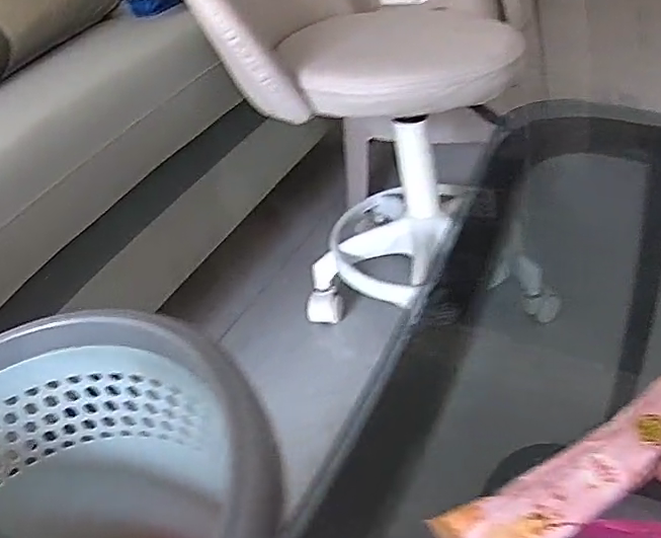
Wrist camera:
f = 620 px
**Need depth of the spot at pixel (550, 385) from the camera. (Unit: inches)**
10.5

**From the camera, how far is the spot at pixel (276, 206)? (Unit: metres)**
1.268

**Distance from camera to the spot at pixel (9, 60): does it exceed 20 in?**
yes

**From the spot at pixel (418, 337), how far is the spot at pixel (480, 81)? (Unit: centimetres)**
44.7

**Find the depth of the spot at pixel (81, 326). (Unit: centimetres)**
30.5

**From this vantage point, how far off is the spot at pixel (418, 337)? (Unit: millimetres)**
295

